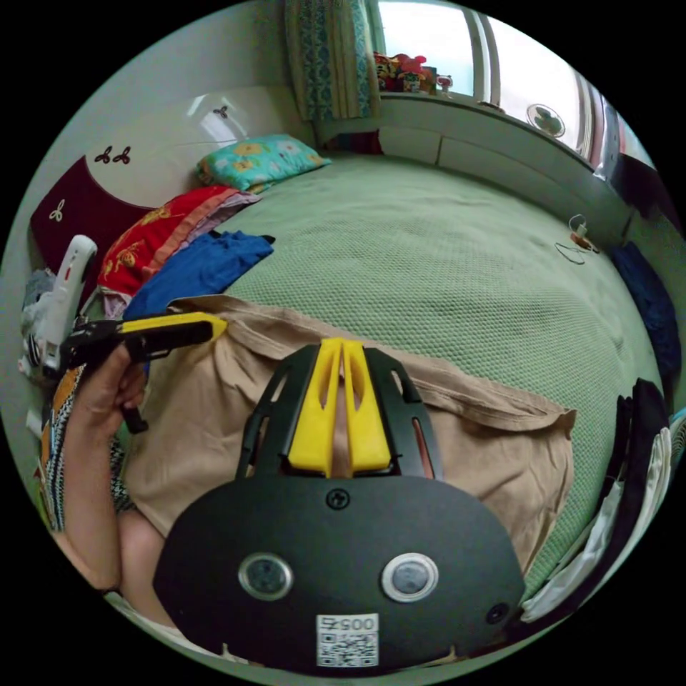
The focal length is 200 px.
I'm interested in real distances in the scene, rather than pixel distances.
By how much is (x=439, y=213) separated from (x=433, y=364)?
1.497ft

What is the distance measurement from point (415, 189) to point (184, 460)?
2.972 feet

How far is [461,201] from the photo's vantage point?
1.672ft

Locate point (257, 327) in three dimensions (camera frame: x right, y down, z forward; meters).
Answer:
(-0.117, -0.026, 0.251)

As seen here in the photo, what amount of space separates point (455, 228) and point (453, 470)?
481mm

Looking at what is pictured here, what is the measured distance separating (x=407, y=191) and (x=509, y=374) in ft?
2.074

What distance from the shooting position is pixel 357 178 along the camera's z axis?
629 mm

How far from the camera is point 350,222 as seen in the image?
1.273 ft

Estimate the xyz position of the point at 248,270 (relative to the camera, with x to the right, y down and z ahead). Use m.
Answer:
(-0.177, -0.139, 0.324)

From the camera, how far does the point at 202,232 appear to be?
1.599 ft

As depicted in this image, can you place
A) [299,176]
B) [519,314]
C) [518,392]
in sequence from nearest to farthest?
[518,392] → [519,314] → [299,176]

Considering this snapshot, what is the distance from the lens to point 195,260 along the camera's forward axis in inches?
13.70

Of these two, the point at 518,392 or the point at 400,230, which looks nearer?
the point at 518,392

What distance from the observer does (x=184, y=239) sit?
44.9 centimetres

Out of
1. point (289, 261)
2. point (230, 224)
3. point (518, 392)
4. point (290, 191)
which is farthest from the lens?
point (290, 191)

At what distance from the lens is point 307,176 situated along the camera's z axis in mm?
703

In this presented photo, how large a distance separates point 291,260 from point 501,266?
39.6cm

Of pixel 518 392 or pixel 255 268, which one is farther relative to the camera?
pixel 255 268

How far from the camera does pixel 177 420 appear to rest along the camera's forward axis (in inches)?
8.00

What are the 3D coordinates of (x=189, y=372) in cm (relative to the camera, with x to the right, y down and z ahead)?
(-21.9, 3.6, 22.7)

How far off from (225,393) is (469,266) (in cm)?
41.4

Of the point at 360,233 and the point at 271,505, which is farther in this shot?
the point at 360,233

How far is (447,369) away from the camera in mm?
203
